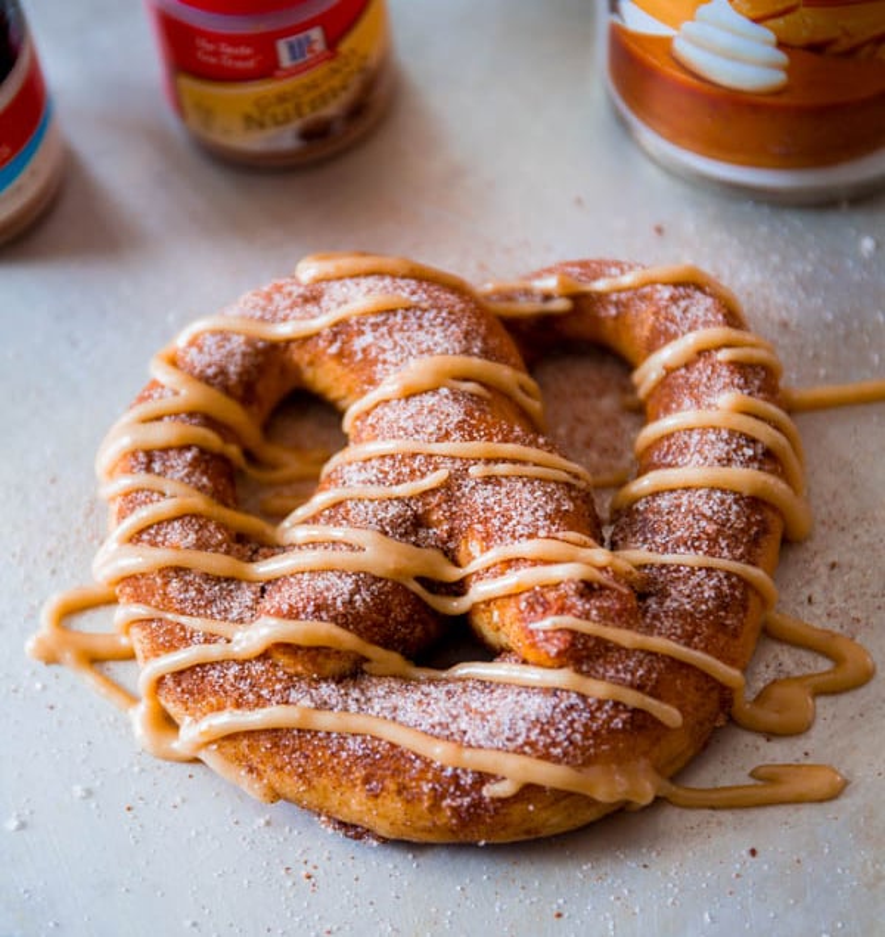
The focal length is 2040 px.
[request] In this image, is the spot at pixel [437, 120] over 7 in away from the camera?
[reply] yes
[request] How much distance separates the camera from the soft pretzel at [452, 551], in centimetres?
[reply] ~36.6 cm
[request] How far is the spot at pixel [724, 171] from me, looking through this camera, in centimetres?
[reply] ~42.3 cm
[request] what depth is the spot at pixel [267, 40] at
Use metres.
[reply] ~0.407 m
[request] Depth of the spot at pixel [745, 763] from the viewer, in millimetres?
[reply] ~366 mm
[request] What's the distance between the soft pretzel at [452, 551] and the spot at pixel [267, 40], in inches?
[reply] ~4.5 in
